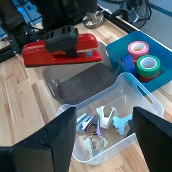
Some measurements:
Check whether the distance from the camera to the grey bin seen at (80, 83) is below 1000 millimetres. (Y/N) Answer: Y.
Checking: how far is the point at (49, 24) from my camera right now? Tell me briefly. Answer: The point at (49, 24) lies at roughly 29.2 centimetres from the camera.
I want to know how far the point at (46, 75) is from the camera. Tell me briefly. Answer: From where the picture was taken, the point at (46, 75) is about 46.2 centimetres away.
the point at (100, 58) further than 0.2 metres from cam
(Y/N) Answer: Y.
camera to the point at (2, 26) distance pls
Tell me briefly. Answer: In camera coordinates, the point at (2, 26) has a depth of 60.3 centimetres.
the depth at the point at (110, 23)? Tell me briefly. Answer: In camera coordinates, the point at (110, 23) has a depth of 65.5 centimetres.
